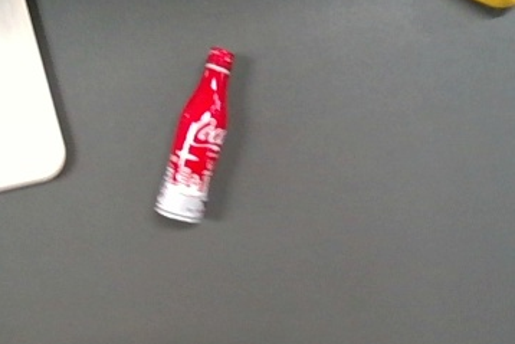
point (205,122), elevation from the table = 4.2 cm
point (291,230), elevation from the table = 0.0 cm
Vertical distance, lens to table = 64.0 cm
